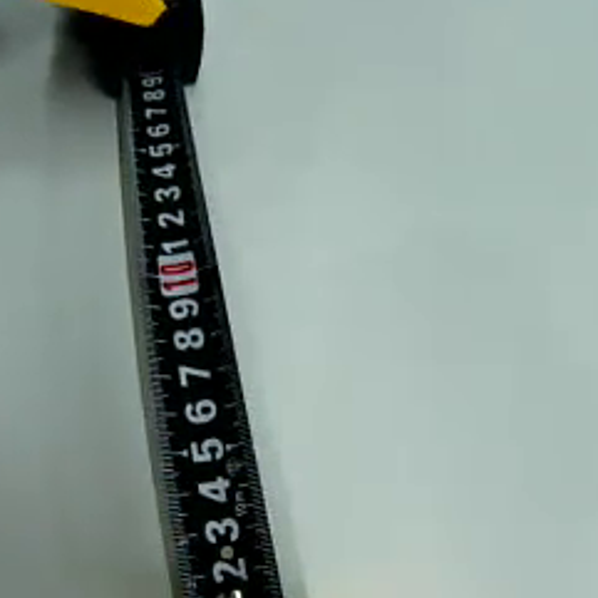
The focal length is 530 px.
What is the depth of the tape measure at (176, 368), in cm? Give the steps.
Real size ≈ 2.3 cm
Endpoints: (142, 375), (234, 357)
Size in pixels = sqrt((234 - 142)^2 + (375 - 357)^2) = 94 px
Depth = focal length * real size / size in pixels = 530 * 2.3 / 94 = 13.0 cm
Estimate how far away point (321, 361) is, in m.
0.153
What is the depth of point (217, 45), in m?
0.201
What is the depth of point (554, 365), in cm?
15.4
